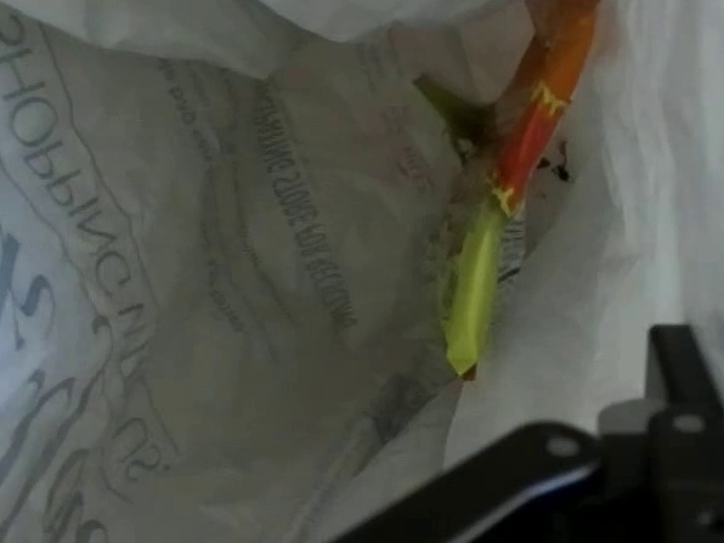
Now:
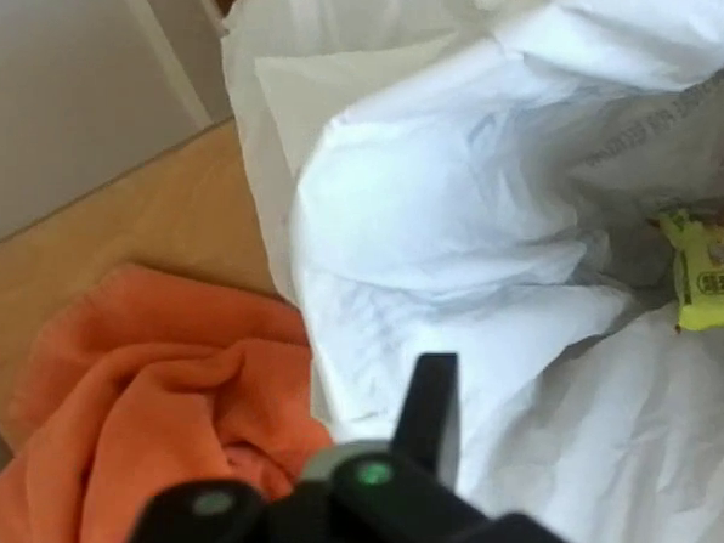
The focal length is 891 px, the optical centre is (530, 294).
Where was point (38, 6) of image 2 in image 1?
out of view
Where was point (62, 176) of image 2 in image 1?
out of view
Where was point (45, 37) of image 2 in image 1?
out of view
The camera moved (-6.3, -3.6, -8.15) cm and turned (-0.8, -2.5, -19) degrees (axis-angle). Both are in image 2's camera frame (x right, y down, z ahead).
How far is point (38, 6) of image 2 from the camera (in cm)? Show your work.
Match in image 1: out of view, so can't triangulate
Estimated depth ~ 88.4 cm
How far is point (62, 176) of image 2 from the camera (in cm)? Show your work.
Match in image 1: out of view, so can't triangulate
Estimated depth ~ 83.7 cm
